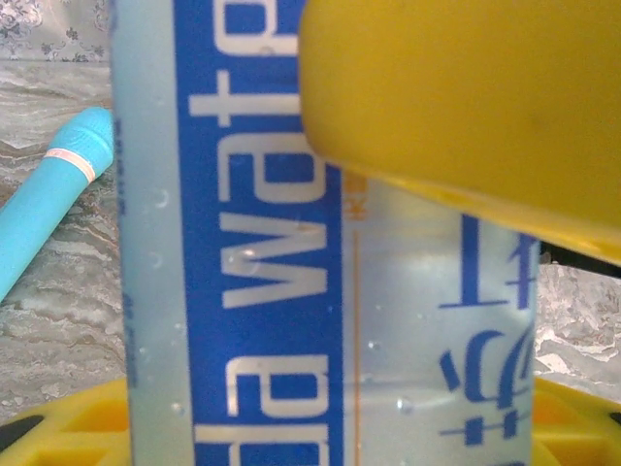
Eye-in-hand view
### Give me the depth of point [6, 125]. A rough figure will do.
It's roughly 336mm from the lens.

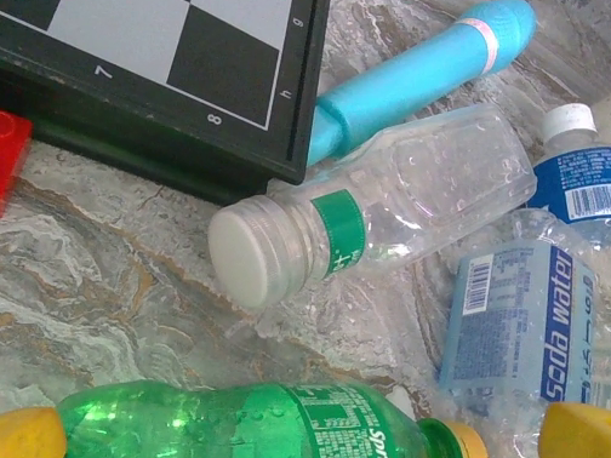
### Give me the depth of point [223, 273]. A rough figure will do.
It's roughly 179mm from the lens.

